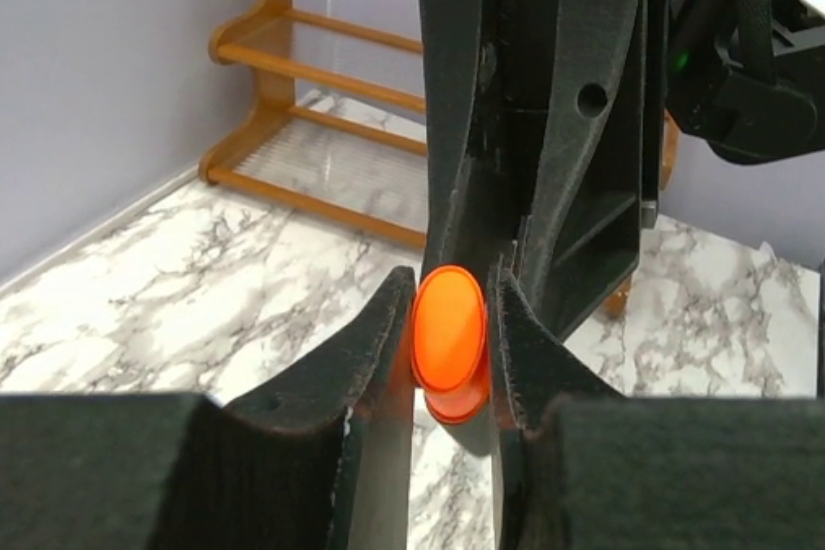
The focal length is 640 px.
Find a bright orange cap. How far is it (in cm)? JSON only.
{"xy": [451, 366], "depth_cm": 12.4}
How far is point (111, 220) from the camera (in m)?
0.666
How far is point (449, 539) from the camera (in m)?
0.459
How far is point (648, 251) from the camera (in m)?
0.758
